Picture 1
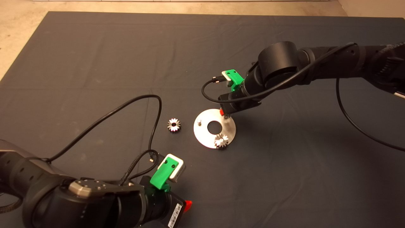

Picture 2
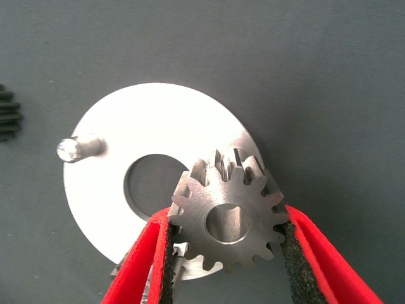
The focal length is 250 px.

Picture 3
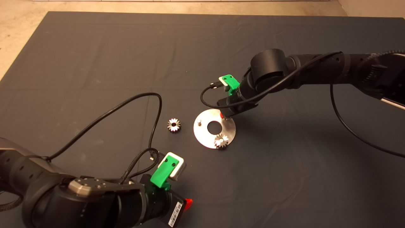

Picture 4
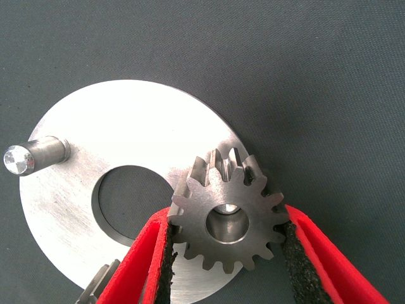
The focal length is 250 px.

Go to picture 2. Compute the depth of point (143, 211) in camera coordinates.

0.169m

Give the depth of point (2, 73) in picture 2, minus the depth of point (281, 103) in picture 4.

0.044m

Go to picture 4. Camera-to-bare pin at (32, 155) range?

0.103m

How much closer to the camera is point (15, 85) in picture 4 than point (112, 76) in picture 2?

0.024m

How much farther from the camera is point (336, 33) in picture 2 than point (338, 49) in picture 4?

0.022m

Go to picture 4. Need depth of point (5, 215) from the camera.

0.148m

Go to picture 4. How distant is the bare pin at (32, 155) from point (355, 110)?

0.149m

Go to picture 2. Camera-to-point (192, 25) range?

0.141m

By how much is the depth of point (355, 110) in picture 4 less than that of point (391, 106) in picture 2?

0.020m

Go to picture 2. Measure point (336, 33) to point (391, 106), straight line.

0.051m

